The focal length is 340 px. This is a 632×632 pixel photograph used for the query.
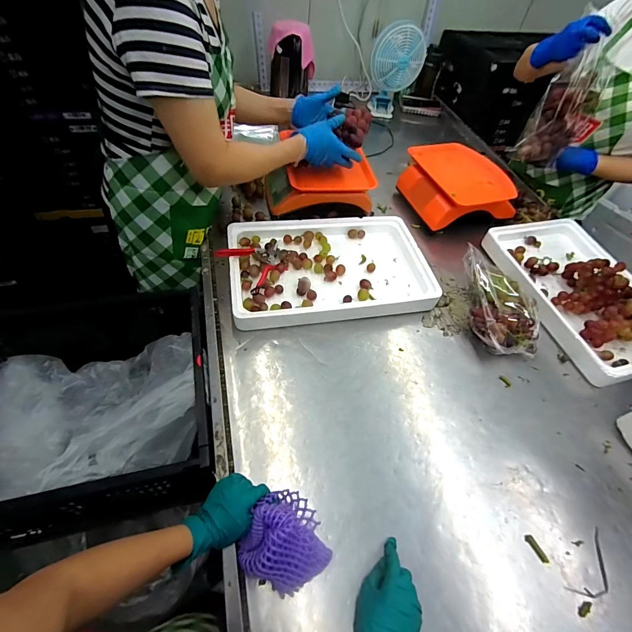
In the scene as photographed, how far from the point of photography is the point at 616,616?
1.668 feet

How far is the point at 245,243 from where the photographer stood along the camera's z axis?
87.6 centimetres

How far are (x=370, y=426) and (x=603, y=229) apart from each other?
1.87 m

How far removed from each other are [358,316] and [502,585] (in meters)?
0.52

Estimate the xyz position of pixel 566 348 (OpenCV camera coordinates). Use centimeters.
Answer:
(59.2, 7.7, 80.7)

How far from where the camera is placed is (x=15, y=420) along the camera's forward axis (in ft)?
2.44

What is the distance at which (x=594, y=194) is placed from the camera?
121.8 centimetres

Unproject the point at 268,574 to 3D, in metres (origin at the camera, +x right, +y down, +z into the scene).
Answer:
(-0.061, 0.334, 0.441)

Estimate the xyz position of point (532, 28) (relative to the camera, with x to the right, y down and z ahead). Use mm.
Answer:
(1218, -1624, 1926)

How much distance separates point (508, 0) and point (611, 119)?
130.7cm

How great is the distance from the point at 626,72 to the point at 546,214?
45.6 centimetres

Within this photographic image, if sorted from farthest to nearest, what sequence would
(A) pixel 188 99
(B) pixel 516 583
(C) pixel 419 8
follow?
(C) pixel 419 8, (A) pixel 188 99, (B) pixel 516 583

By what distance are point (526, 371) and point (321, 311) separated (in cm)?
48.0

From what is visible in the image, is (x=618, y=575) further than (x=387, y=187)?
No

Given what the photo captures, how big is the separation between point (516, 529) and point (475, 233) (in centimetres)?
80.2

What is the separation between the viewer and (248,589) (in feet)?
1.57

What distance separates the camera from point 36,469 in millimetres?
627

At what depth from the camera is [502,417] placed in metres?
0.69

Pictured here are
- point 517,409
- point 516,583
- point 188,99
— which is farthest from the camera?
point 517,409

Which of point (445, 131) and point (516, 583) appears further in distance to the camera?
point (445, 131)

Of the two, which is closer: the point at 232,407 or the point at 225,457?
the point at 225,457

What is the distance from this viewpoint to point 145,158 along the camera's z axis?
2.371 ft

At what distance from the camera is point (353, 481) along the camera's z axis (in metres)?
0.58
